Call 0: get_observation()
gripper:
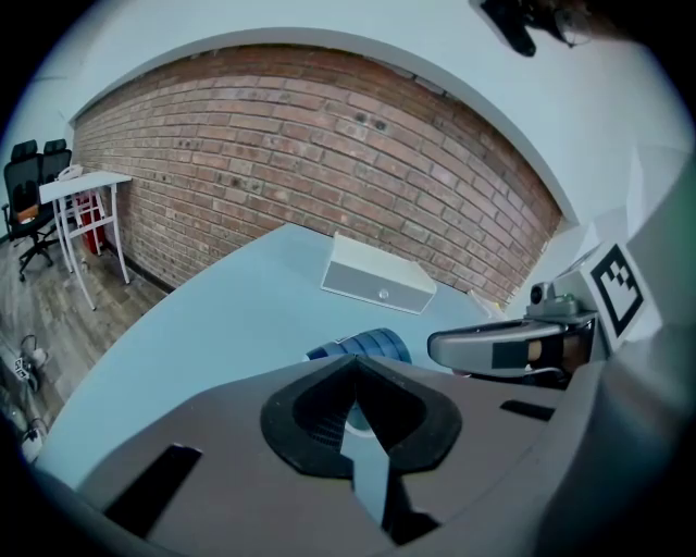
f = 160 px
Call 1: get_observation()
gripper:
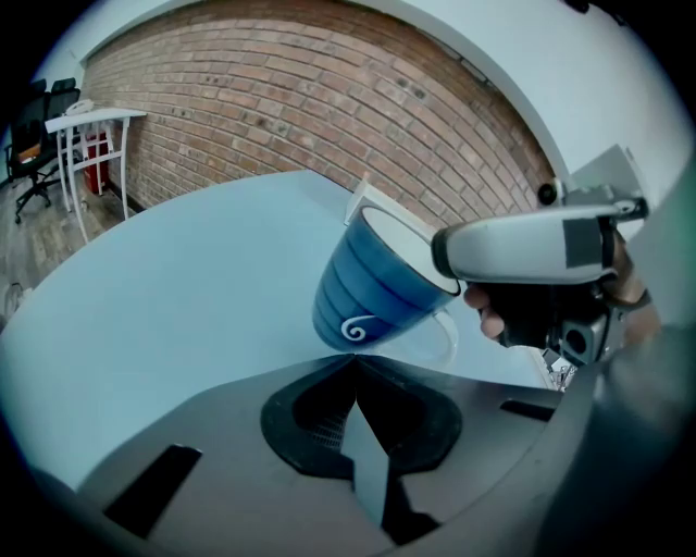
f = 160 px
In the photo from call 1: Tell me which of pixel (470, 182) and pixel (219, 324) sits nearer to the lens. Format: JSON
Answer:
{"estimate": "pixel (219, 324)"}
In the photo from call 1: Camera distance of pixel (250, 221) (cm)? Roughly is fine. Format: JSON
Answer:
{"estimate_cm": 17}
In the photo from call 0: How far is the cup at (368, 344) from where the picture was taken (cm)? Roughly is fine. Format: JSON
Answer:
{"estimate_cm": 14}
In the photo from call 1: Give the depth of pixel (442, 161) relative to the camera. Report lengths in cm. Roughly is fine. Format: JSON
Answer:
{"estimate_cm": 47}
